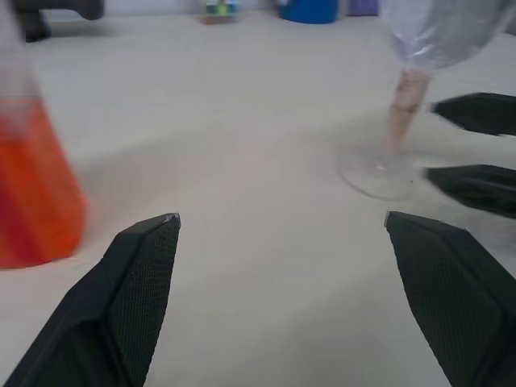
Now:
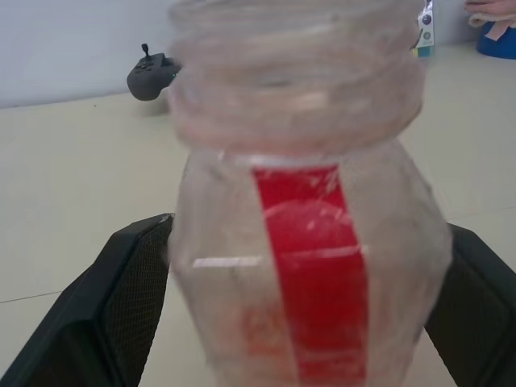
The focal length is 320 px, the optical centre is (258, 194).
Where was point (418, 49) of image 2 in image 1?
[228, 6]
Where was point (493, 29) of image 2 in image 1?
out of view
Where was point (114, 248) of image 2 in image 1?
on the gripper
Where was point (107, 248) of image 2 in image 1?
on the gripper
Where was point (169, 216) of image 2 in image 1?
on the gripper
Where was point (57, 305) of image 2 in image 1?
on the gripper
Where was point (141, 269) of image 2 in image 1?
on the gripper
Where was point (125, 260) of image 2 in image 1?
on the gripper
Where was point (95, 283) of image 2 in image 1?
on the gripper
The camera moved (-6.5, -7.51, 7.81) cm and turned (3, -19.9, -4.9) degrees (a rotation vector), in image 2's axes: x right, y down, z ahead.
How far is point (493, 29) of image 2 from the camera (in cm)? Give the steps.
Match in image 1: out of view, so can't triangulate
Depth by eye ≈ 45.2 cm
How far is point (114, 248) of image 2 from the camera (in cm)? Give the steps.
Match in image 1: it moves with the camera, so can't triangulate
Depth by eye ≈ 7.1 cm
